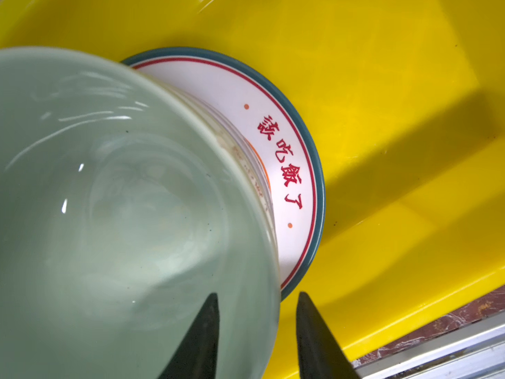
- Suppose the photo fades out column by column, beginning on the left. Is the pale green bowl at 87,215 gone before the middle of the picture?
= yes
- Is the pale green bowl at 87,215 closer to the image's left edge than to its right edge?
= yes
